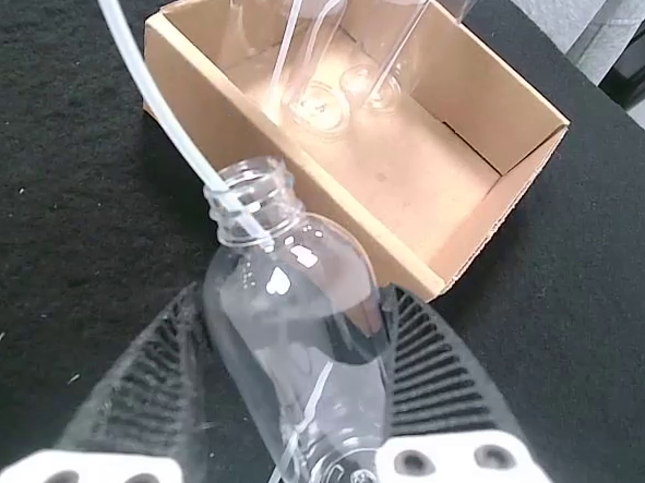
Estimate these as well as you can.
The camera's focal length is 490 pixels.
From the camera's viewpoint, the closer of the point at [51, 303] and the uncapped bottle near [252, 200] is the uncapped bottle near [252, 200].
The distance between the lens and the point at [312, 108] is 26.8 cm.
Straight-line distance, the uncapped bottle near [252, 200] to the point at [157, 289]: 8.9 cm.
